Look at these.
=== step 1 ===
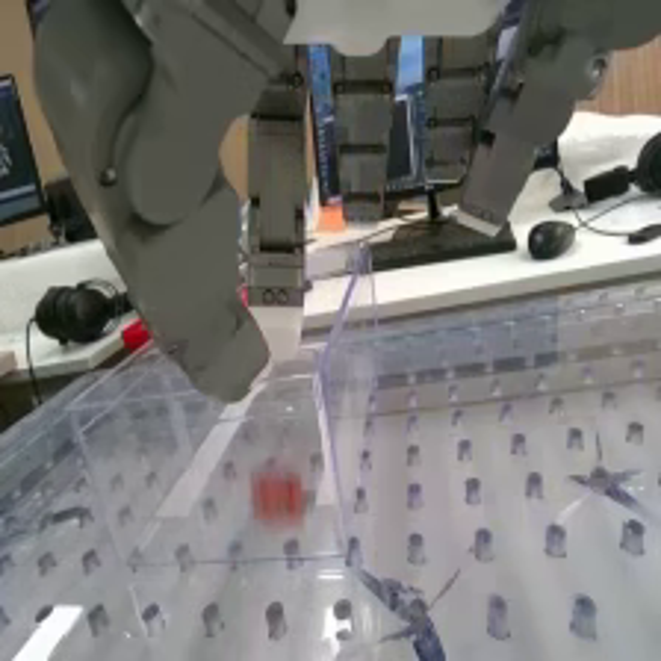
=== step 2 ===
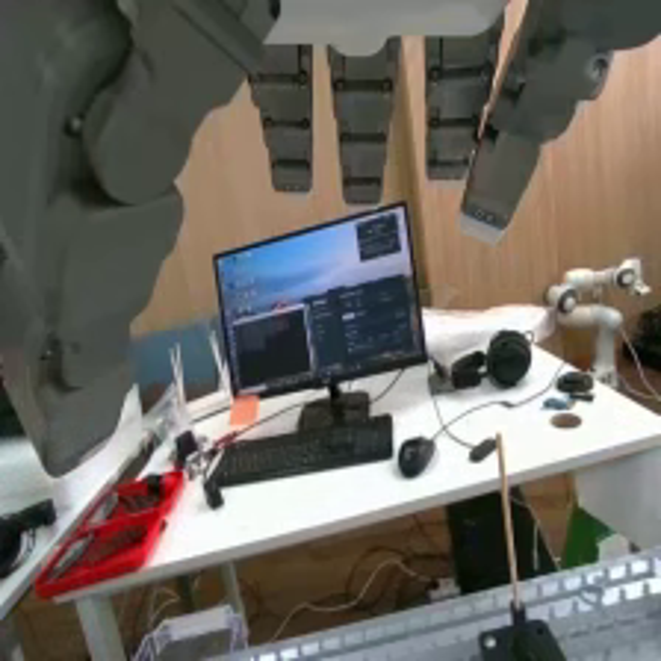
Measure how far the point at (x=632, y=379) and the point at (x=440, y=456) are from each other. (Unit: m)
Somewhere around 2.499 metres.
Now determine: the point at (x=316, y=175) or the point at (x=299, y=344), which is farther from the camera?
The point at (x=316, y=175) is the farther one.
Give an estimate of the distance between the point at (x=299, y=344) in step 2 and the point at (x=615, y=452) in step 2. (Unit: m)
I'd say 0.728 metres.
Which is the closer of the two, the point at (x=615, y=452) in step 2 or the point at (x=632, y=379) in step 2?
The closer one is the point at (x=615, y=452) in step 2.
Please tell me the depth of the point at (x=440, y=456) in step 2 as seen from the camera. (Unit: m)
Around 0.842 metres.
